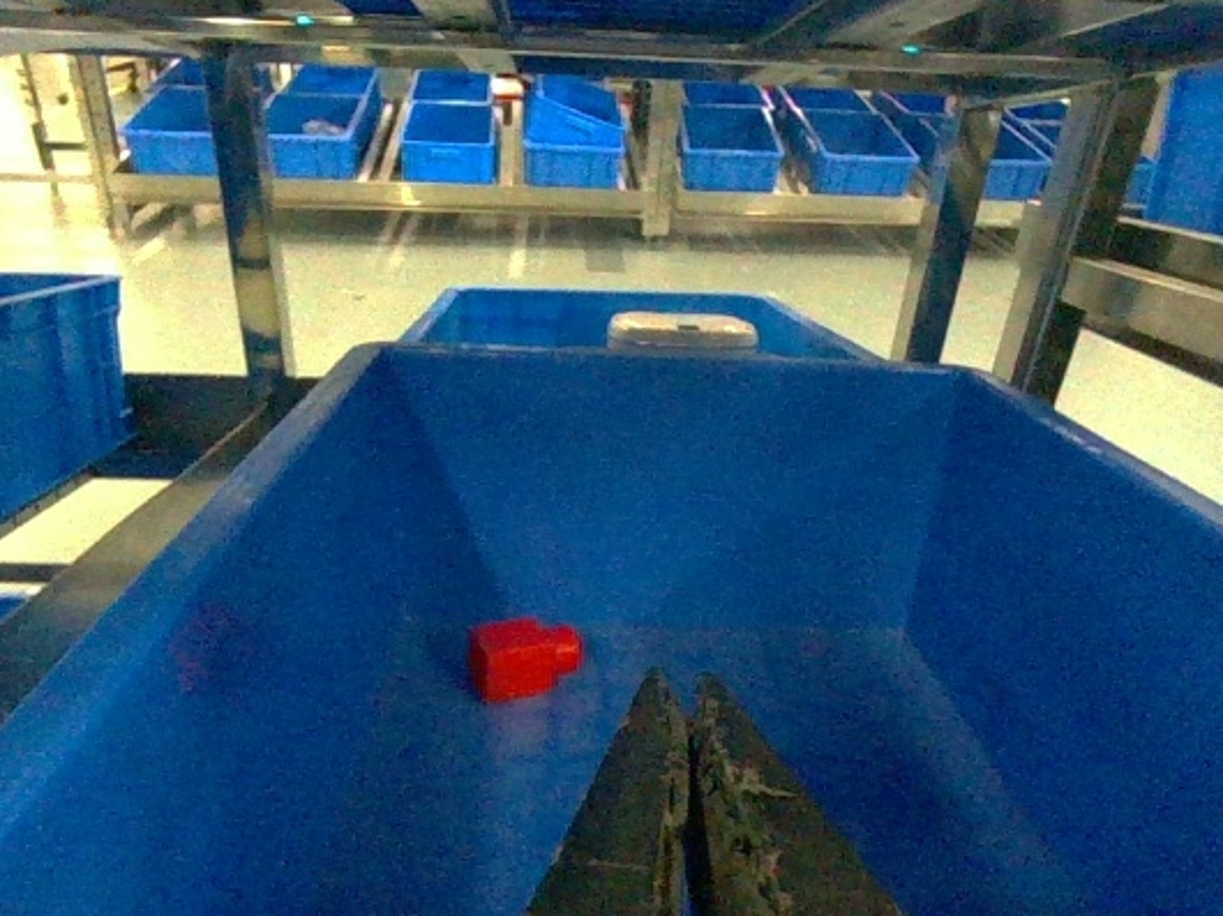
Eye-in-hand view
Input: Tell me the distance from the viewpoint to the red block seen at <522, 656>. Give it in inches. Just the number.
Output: 19.2
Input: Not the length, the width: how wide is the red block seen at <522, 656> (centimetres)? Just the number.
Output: 4.2
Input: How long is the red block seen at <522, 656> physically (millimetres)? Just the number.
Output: 63
